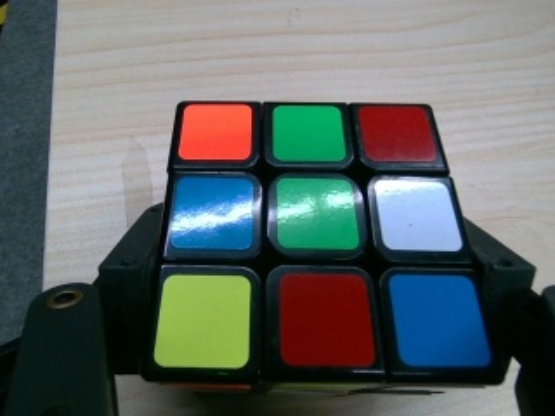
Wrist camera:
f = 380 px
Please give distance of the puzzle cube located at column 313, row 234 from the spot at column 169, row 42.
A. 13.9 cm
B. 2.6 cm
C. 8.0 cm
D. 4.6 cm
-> A.
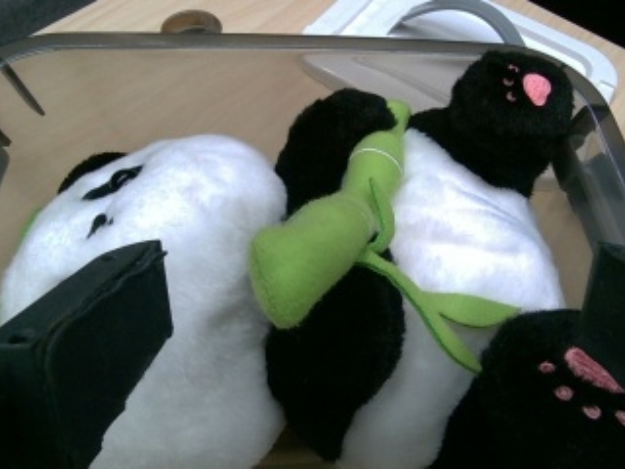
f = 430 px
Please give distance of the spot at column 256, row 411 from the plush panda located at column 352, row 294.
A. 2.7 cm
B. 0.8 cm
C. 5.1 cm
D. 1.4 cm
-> C.
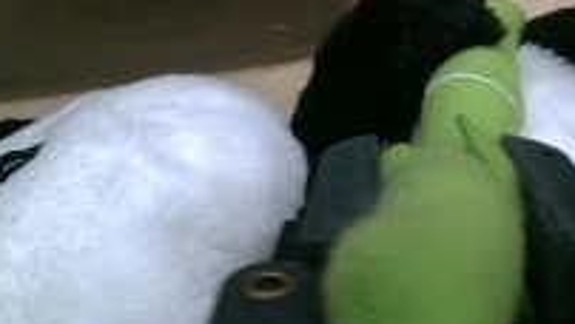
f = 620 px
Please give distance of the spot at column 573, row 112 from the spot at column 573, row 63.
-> 1.8 cm.
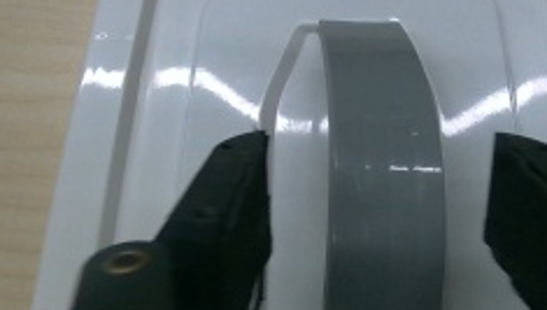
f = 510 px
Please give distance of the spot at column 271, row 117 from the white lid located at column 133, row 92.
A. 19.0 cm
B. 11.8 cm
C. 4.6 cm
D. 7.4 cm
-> C.
